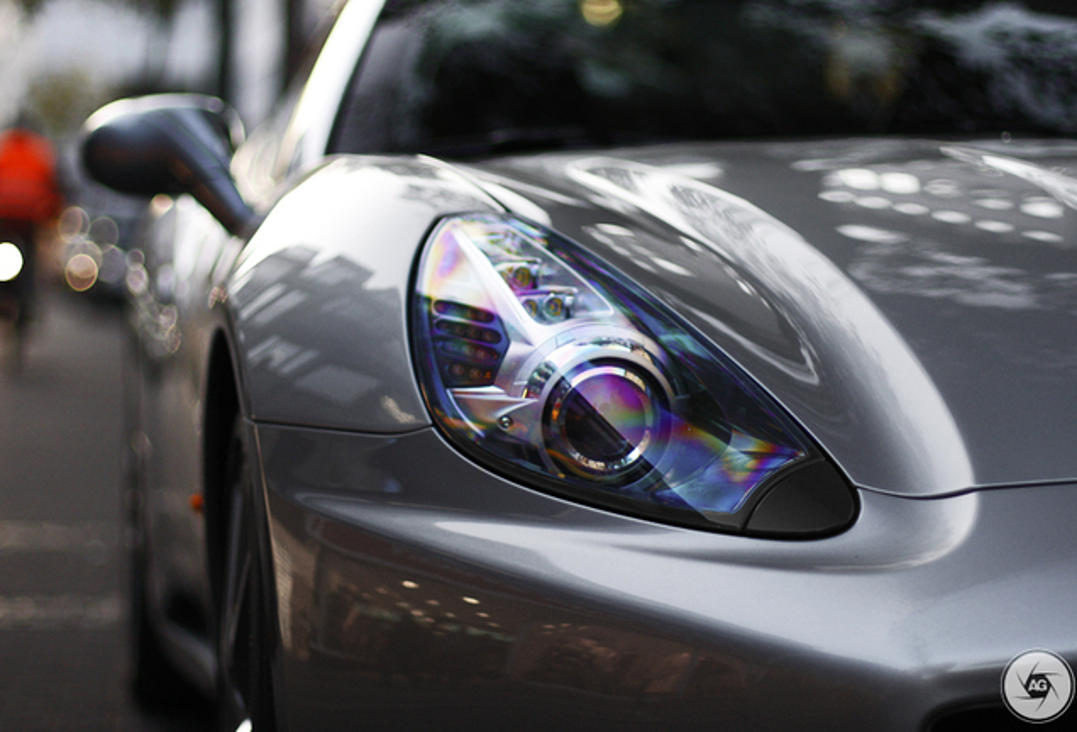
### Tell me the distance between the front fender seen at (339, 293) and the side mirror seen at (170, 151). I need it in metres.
0.90 metres

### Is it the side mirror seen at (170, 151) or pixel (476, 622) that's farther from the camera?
the side mirror seen at (170, 151)

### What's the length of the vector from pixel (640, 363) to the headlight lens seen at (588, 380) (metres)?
0.06 metres

